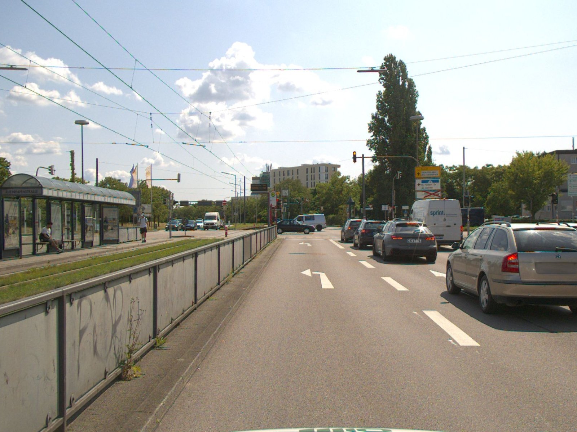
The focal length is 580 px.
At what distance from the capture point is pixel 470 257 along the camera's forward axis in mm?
10687

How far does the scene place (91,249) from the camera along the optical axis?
1086 inches

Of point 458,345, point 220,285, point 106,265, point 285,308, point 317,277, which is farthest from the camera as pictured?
point 106,265

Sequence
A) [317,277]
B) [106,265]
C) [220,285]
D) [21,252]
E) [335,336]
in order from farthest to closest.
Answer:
1. [21,252]
2. [106,265]
3. [317,277]
4. [220,285]
5. [335,336]

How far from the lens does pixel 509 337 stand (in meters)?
7.39

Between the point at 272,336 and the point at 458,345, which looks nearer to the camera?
the point at 458,345

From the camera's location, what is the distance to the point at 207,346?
670cm

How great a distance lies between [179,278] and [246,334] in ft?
3.72

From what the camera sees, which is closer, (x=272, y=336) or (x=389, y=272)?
(x=272, y=336)

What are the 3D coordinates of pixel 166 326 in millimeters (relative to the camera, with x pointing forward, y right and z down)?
(6892, -1422, 1238)

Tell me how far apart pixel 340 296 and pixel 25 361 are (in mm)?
8403

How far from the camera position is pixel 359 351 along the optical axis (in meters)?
6.72

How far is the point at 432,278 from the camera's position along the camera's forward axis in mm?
14638

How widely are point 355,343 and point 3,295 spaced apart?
26.8ft

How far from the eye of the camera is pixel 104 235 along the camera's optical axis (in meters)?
33.6

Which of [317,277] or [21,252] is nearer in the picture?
[317,277]

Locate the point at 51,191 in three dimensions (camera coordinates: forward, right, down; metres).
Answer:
(23.05, -9.21, -0.92)

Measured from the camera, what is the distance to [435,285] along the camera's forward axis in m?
13.3

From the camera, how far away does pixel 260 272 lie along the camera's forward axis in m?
15.7

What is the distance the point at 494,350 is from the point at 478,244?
424 centimetres

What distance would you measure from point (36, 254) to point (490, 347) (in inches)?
866

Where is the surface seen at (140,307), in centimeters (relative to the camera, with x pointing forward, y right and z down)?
(571, -143, 84)

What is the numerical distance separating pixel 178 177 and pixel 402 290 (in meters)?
70.8
